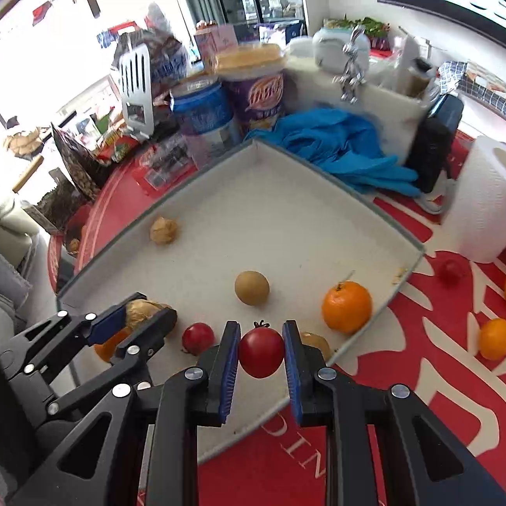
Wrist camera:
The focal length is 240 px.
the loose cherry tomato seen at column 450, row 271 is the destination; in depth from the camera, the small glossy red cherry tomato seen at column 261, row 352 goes farther
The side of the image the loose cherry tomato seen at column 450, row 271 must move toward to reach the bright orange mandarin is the left.
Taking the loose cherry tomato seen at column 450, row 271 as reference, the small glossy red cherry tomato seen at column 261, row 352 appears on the left side in the photo.
